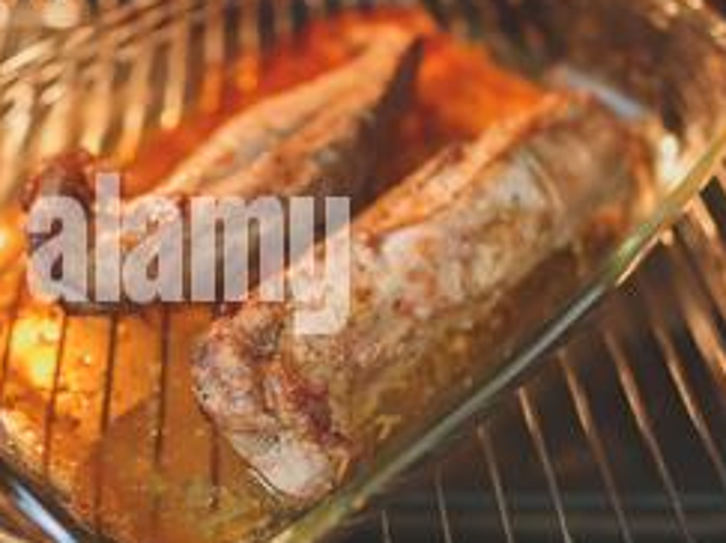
Depth-wise, the spot at pixel (557, 28) or the seasoned meat at (410, 287): which comes first?
Answer: The seasoned meat at (410, 287).
Please tell me the depth of the spot at pixel (285, 159) as seen from the camera.
Answer: 56.6 cm.
Check whether the spot at pixel (670, 85) lies at a greater depth than the spot at pixel (264, 380). (yes/no)
Answer: Yes.
how far apart the spot at pixel (557, 28) and the seasoned meat at (410, 287)
Answer: 20.5 cm.
